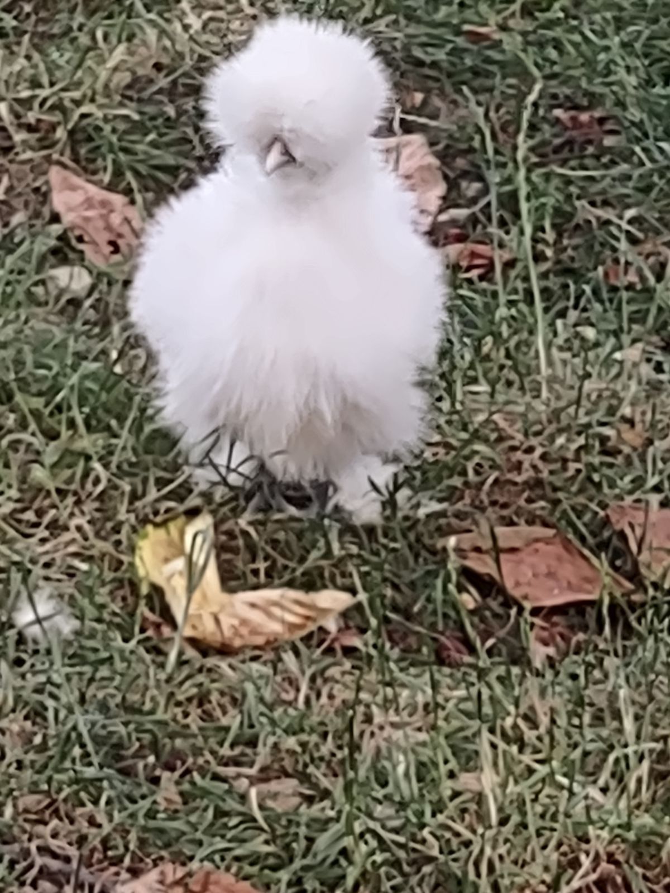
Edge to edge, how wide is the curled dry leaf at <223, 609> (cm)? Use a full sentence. The breadth of the curled dry leaf at <223, 609> is about 5.8 centimeters.
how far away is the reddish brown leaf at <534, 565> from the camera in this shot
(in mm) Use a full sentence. The reddish brown leaf at <534, 565> sits 1258 millimeters from the camera.
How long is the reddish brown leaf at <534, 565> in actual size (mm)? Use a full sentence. The longest side of the reddish brown leaf at <534, 565> is approximately 92 millimeters.
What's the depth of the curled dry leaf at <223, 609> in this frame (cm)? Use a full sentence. Measured from the camera, the curled dry leaf at <223, 609> is 123.1 centimeters away.
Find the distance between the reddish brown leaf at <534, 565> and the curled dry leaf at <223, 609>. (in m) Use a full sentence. A straight line from the reddish brown leaf at <534, 565> to the curled dry leaf at <223, 609> would be 0.151 meters long.
